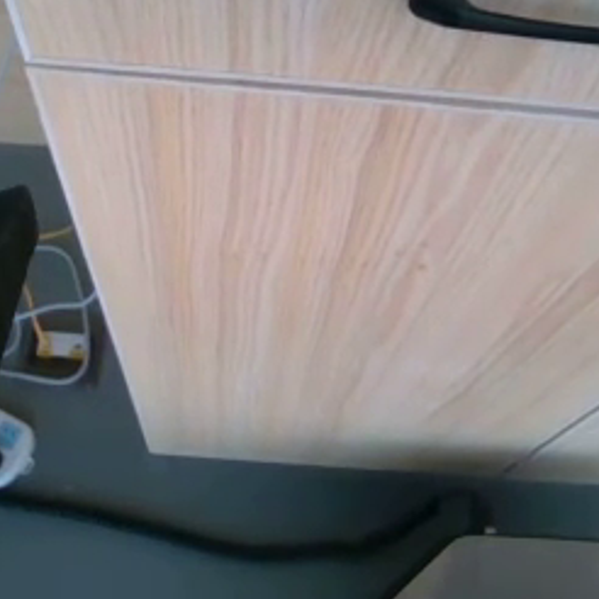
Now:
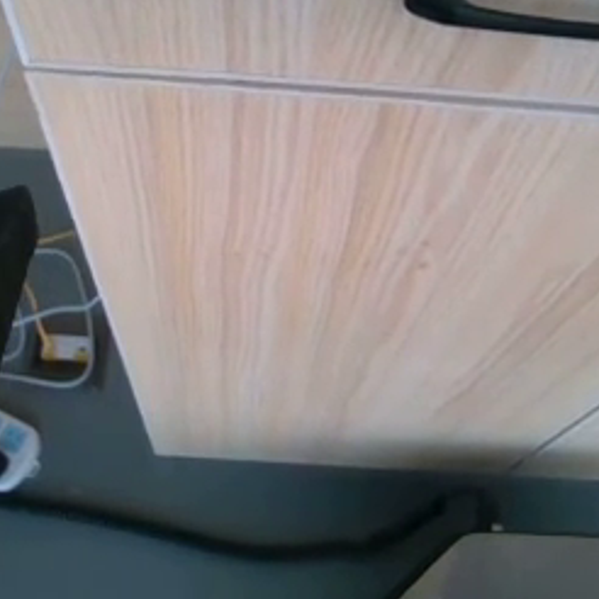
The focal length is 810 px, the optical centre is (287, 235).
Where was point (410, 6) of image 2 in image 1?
[414, 8]
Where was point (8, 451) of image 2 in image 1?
[2, 448]
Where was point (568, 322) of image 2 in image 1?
[565, 326]
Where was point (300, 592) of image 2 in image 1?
[293, 593]
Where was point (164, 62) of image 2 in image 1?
[166, 60]
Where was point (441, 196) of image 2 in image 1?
[441, 198]
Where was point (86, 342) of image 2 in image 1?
[82, 339]
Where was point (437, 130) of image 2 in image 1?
[437, 132]
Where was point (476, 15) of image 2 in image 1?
[479, 18]
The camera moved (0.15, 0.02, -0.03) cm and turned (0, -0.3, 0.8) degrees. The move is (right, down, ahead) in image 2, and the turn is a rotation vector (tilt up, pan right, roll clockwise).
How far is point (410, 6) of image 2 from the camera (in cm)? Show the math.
Match in image 1: (414, 8)
Lens distortion: small
With the camera's turn undone = (414, 8) rotated by (0, 0.3, -0.8) degrees = (415, 6)
Disparity in x = 415 - 410 = 5 px, too small to triangulate
Depth by eye ~ 29.3 cm
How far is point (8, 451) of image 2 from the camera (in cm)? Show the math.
Match in image 1: (2, 448)
Lens distortion: small
With the camera's turn undone = (2, 448) rotated by (0, 0.3, -0.8) degrees = (10, 452)
Disparity in x = 10 - 8 = 2 px, too small to triangulate
Depth by eye ~ 97.1 cm
